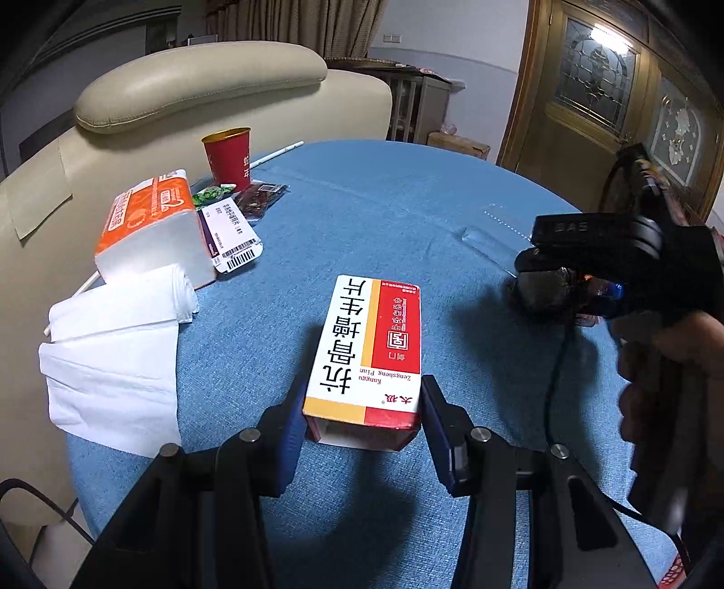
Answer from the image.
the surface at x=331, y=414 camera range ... 9.6 cm.
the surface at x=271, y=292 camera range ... 20.1 cm.
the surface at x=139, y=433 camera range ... 11.1 cm.
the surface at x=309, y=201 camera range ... 30.3 cm.
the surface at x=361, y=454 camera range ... 12.9 cm.
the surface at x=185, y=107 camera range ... 26.2 cm.
